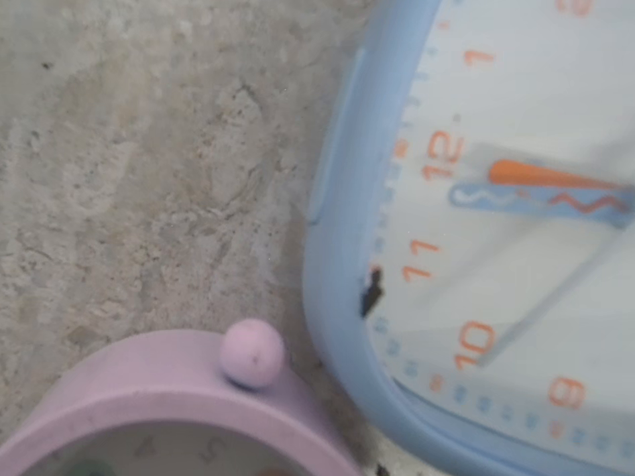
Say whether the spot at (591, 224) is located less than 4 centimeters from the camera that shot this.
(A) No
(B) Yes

A

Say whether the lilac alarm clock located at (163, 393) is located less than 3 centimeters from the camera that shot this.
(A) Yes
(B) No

B

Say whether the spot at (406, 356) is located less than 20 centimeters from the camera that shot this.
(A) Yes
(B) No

A

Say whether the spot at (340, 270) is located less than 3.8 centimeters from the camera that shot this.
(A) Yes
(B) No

B

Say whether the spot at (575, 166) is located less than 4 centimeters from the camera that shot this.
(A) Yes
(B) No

B

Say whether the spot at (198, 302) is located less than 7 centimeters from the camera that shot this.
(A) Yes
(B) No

B

